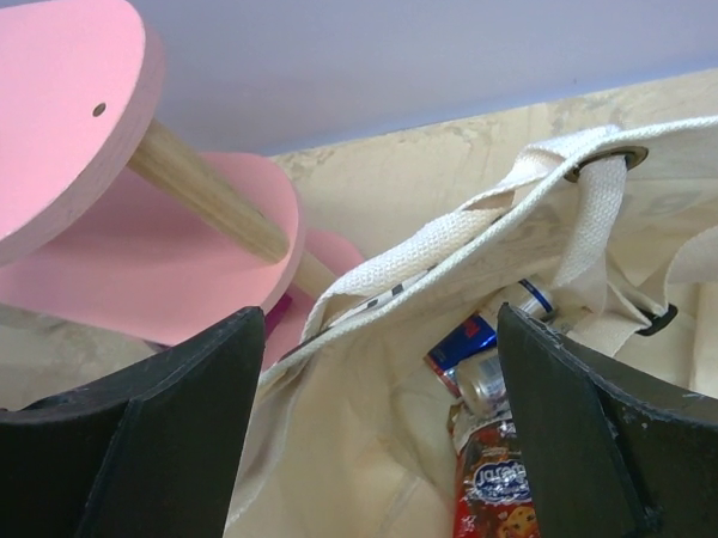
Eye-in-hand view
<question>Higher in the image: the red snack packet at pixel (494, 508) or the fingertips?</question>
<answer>the fingertips</answer>
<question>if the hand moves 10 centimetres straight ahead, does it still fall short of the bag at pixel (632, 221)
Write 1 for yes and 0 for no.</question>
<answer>0</answer>
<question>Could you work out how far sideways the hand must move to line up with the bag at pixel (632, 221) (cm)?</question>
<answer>right: 11.0</answer>
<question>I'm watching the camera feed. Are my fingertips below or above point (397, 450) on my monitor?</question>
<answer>above</answer>
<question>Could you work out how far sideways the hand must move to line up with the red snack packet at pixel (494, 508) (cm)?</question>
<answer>right: 7.9</answer>
